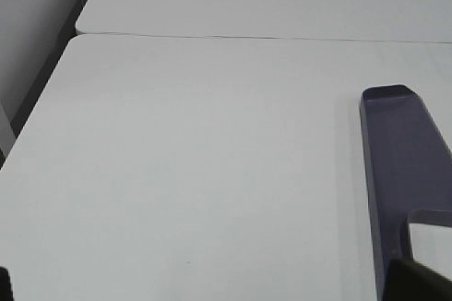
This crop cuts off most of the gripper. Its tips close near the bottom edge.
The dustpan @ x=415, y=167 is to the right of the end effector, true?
Yep

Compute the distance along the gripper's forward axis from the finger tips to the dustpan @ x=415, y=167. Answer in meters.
0.352

